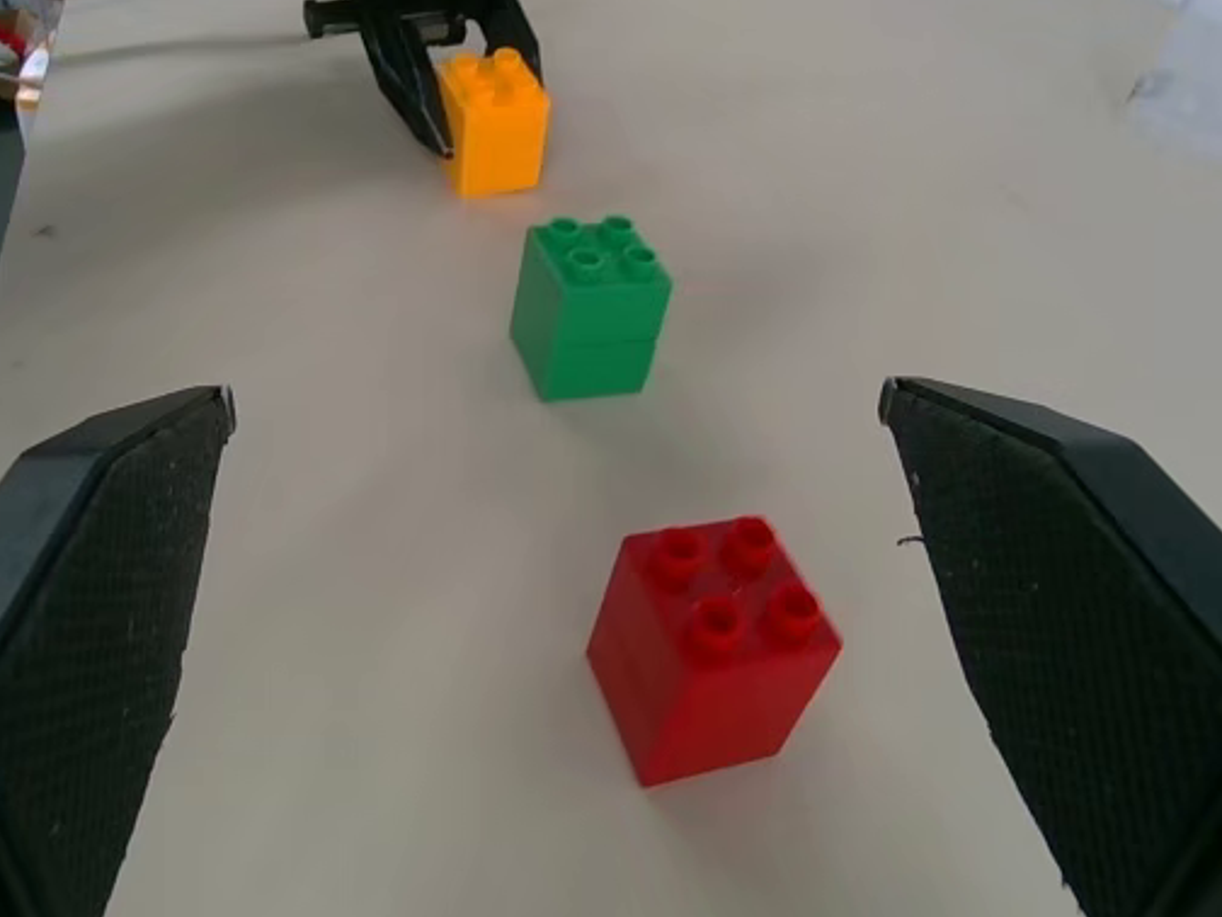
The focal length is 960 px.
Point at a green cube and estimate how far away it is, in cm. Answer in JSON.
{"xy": [587, 304], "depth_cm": 24.8}
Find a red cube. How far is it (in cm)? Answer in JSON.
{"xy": [709, 644], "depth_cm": 15.5}
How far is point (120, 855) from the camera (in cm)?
7.3
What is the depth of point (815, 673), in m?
0.166
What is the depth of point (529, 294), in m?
0.268
